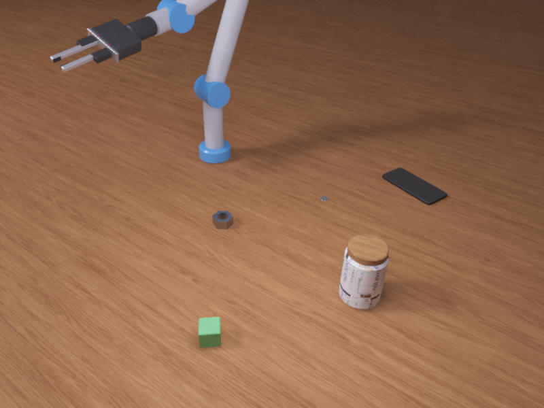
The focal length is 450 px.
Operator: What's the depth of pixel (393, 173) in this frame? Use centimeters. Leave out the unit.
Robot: 114.7
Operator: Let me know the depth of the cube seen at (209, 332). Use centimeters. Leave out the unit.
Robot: 69.8
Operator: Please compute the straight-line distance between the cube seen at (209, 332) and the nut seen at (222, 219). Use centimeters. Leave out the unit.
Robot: 30.2
